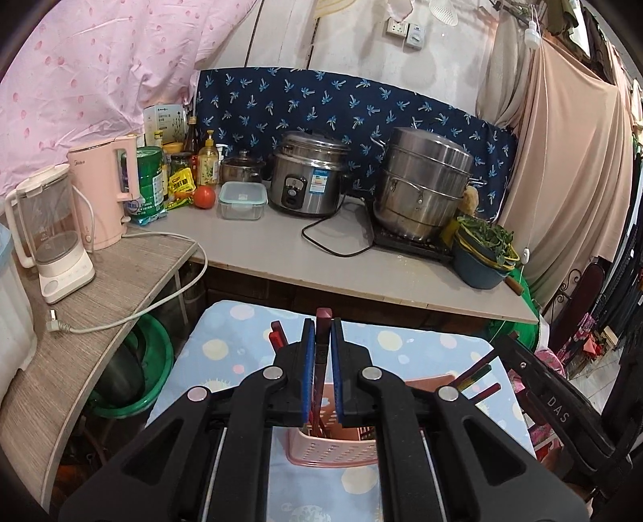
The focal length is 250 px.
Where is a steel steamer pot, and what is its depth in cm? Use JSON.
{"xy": [424, 181], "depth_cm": 62.0}
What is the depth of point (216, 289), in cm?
69.6
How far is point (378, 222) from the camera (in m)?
0.769
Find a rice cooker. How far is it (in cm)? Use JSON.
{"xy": [308, 173], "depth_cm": 70.8}
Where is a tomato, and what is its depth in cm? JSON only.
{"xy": [204, 197], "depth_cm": 70.1}
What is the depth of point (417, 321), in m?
0.739
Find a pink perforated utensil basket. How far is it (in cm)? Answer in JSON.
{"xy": [334, 448], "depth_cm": 19.0}
